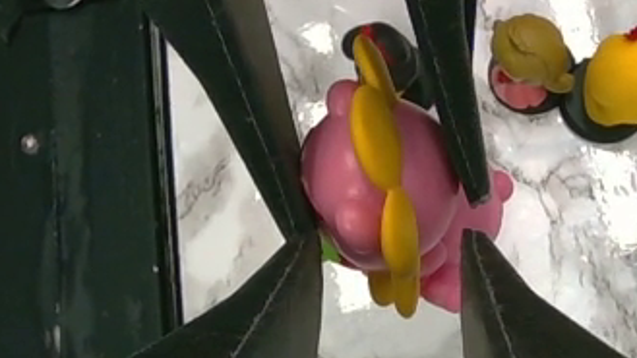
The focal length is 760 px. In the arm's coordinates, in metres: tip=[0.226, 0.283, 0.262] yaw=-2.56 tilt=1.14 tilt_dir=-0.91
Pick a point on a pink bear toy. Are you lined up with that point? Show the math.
Pink bear toy: at (345, 200)
Going straight down, the gripper lands at: (390, 247)
Error right in the picture ≈ -0.007 m
Error up in the picture ≈ 0.008 m
Picture right, in the arm's axes = (cos(yaw), sin(yaw)) = (cos(-2.56), sin(-2.56)) = (-0.836, -0.549)
Picture up, in the arm's axes = (-sin(yaw), cos(yaw)) = (0.549, -0.836)
Move = error right * picture right + error up * picture up = -0.007 * (-0.836, -0.549) + 0.008 * (0.549, -0.836) = (0.010, -0.003) m
Target = tip + move = (0.226, 0.283) + (0.010, -0.003) = (0.236, 0.280) m
Distance to move = sqrt(0.010^2 + (-0.003)^2) = 0.010 m
Lined up (within 0.02 m)? 0.010 < 0.02, so yes
